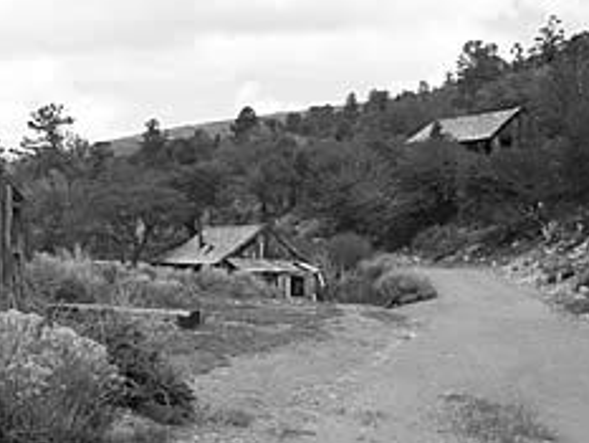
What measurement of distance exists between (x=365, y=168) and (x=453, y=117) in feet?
43.0

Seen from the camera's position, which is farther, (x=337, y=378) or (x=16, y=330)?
(x=337, y=378)

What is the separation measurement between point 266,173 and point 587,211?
106ft

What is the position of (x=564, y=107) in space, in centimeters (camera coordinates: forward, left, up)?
(5749, -1391, 596)

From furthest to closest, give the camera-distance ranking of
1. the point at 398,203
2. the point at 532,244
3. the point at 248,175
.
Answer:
1. the point at 248,175
2. the point at 398,203
3. the point at 532,244

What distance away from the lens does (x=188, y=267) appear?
181 feet

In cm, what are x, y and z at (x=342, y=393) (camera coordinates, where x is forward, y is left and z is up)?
(1372, -58, -214)

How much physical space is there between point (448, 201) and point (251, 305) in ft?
113

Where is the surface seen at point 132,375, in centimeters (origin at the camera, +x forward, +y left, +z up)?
(1116, 169, -161)

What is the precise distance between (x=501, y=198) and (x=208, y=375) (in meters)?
43.3

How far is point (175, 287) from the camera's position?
29.4 meters

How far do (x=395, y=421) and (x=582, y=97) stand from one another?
4492 centimetres

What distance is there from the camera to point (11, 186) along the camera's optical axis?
784 inches

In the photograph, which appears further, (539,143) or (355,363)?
(539,143)

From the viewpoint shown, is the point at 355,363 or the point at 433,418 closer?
the point at 433,418

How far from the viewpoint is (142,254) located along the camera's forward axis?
62.1 m

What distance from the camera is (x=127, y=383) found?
1094 cm

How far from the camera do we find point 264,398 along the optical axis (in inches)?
510

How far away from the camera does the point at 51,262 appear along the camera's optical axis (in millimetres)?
26516

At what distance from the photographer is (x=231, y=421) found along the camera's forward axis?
11150 mm

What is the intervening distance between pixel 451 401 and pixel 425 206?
4872 cm

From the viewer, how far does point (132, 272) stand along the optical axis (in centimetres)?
3263

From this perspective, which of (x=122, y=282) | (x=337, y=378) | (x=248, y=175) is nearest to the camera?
(x=337, y=378)
